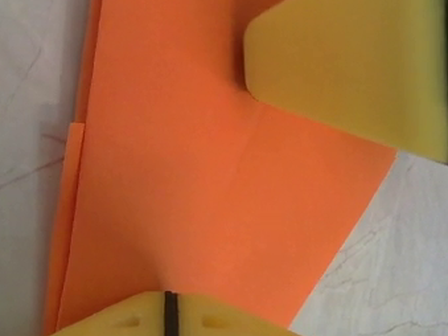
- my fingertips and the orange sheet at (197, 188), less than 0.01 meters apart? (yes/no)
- No
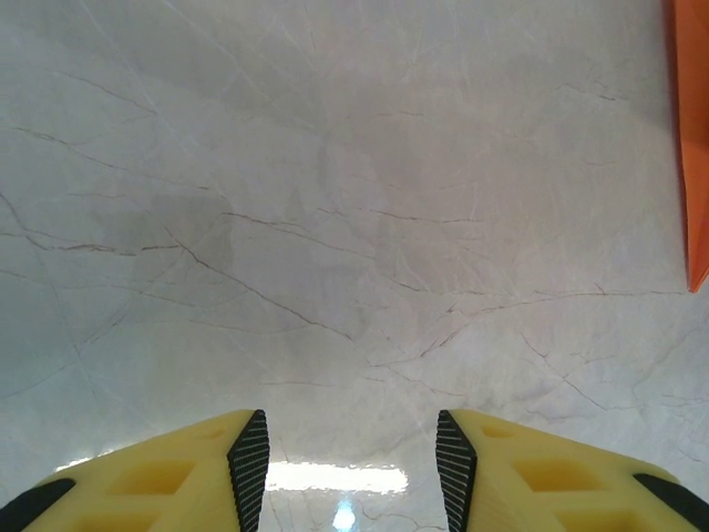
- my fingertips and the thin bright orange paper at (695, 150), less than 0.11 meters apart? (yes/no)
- No
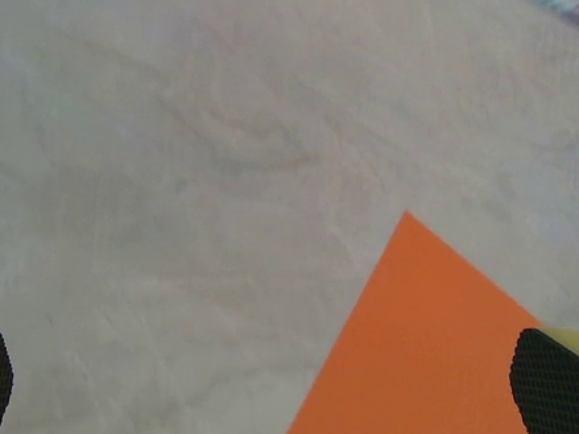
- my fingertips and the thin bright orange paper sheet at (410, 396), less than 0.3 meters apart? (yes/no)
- Yes
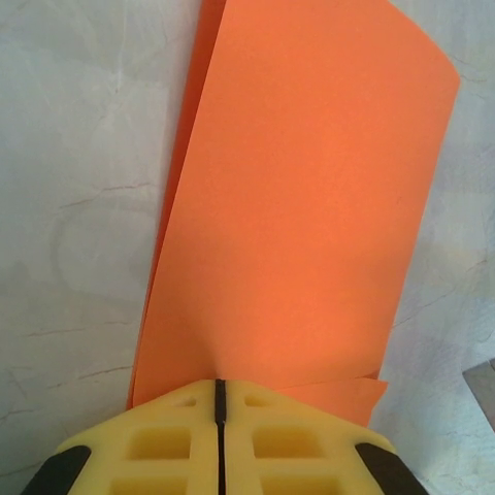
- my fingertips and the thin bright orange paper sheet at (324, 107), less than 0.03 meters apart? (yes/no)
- No
